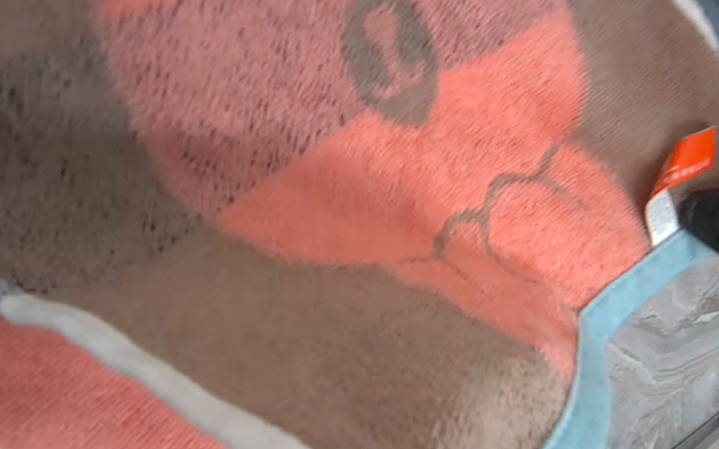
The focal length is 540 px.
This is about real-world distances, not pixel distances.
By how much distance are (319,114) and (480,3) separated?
0.258 ft

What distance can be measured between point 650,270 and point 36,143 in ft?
0.662

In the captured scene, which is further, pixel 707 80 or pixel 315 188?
pixel 707 80

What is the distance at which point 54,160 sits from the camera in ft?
0.416

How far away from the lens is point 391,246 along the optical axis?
16.3 cm

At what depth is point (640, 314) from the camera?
332mm

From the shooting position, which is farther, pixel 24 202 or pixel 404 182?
pixel 404 182

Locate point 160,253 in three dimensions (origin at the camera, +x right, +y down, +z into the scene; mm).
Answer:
(-46, 6, 138)

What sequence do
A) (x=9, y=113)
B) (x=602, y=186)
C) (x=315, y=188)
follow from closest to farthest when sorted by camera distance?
(x=9, y=113), (x=315, y=188), (x=602, y=186)

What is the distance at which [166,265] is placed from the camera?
0.136m

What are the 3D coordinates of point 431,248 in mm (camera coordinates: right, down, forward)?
(24, 7, 171)

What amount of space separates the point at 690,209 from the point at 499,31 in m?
0.102

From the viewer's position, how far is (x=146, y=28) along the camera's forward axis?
13.5 cm

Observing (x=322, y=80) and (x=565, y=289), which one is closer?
(x=322, y=80)

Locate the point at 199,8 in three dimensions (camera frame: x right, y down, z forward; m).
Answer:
(-0.039, -0.051, 0.142)

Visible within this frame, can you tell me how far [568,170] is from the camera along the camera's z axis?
202 mm

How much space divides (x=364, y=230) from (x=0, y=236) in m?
0.084

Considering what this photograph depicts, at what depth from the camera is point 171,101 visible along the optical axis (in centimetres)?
13.9

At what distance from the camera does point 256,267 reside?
0.458ft

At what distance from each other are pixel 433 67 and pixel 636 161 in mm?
94

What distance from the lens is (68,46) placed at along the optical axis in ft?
0.417

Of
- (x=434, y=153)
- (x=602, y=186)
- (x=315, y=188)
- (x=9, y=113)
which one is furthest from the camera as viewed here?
(x=602, y=186)
